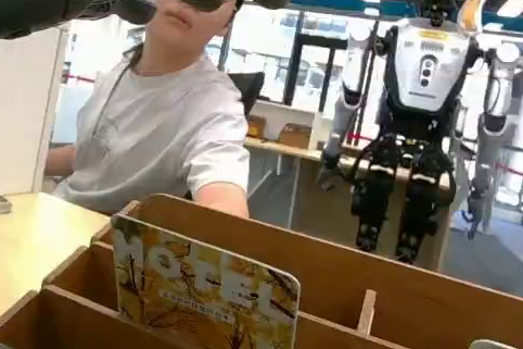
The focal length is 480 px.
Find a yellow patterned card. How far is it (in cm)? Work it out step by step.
Position in the image: (201, 293)
Endpoints: (115, 264), (295, 329)
Apparent size = sqrt((295 - 115)^2 + (329 - 264)^2) = 191 px
True size: about 4.7 cm
Distance from the camera = focal length * true size / apparent size = 480 * 4.7 / 191 = 11.8 cm
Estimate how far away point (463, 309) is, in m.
0.14
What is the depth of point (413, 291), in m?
0.14
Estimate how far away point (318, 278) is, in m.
0.15
